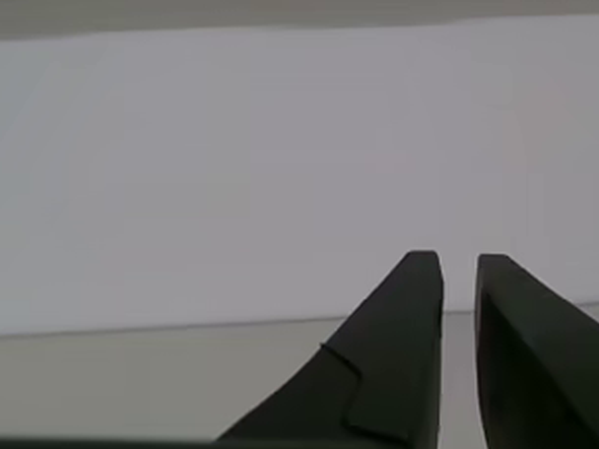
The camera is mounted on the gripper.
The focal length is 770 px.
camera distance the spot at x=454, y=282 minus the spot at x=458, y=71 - 9.6 cm
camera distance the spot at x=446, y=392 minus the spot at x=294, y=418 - 51.0 cm
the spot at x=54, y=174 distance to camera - 59.8 cm
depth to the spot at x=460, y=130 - 56.8 cm
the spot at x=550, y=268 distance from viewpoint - 63.0 cm
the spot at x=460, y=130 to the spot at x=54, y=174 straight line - 30.7 cm
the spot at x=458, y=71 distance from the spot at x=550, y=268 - 19.6 cm
